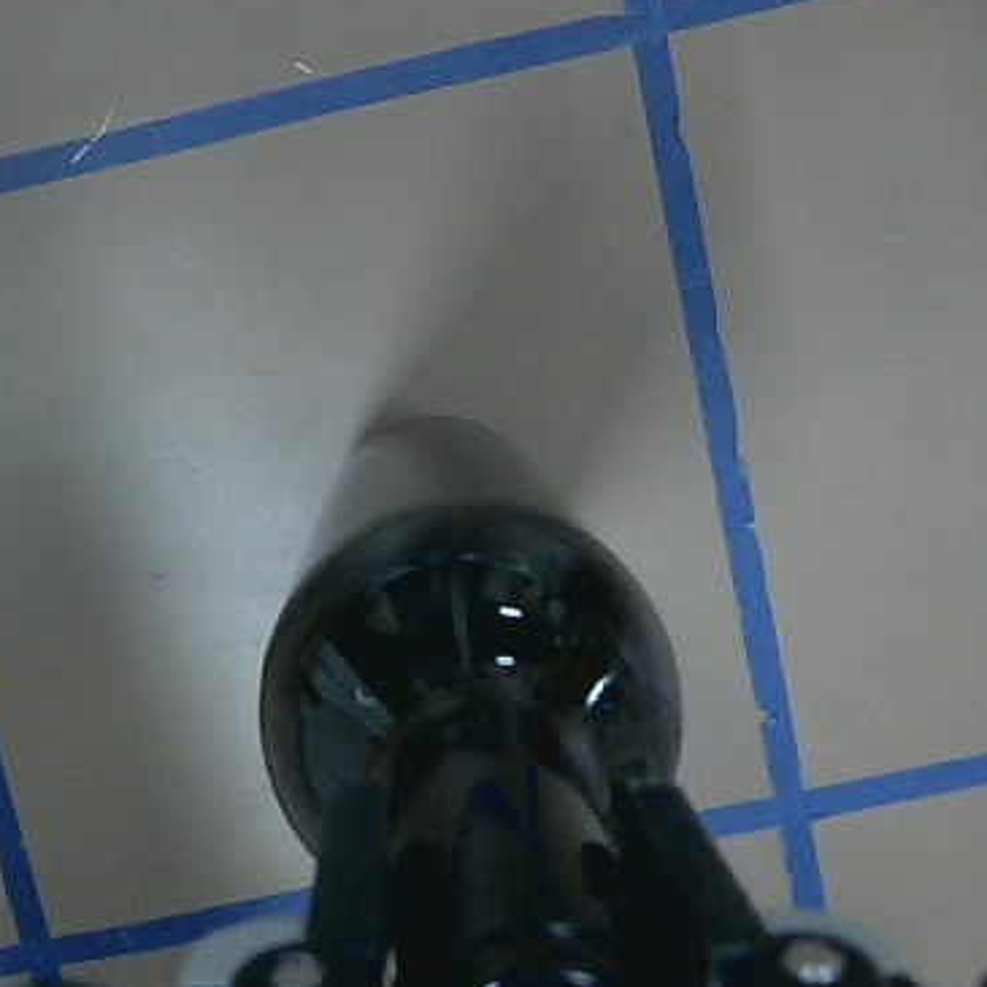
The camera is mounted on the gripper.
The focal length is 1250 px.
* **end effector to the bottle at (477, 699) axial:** 3.7 centimetres
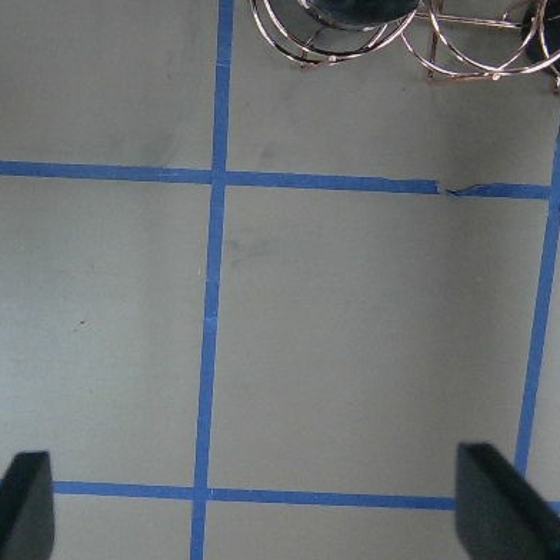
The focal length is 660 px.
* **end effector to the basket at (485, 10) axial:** 30.0 centimetres
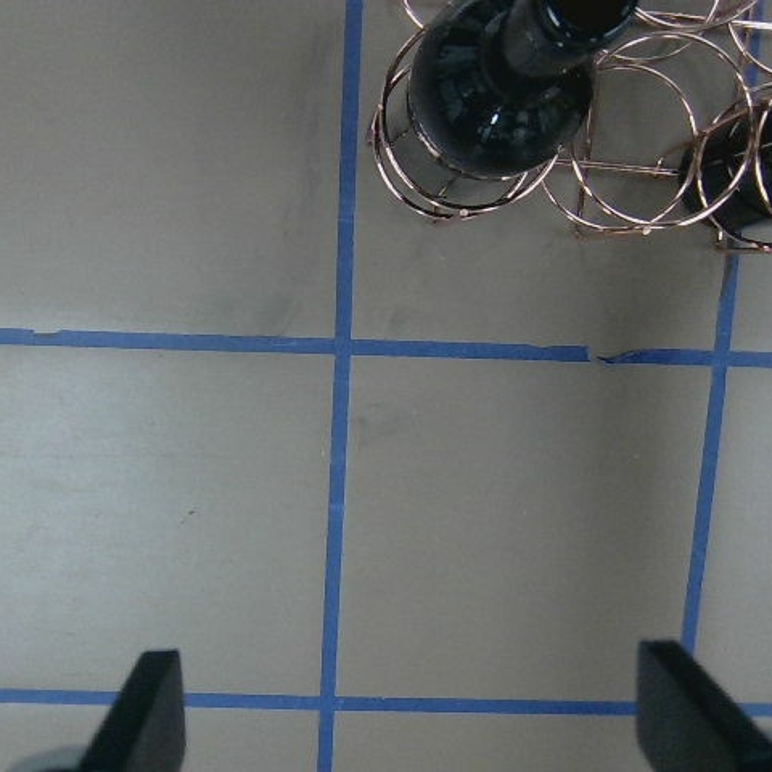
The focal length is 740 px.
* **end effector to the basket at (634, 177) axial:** 30.4 centimetres
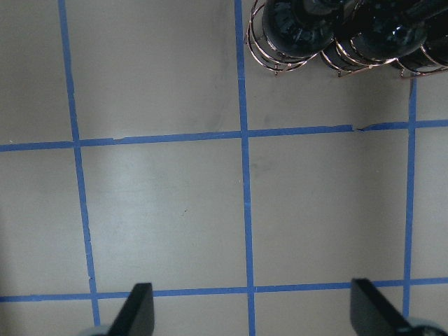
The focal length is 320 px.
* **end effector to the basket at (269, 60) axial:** 30.4 centimetres
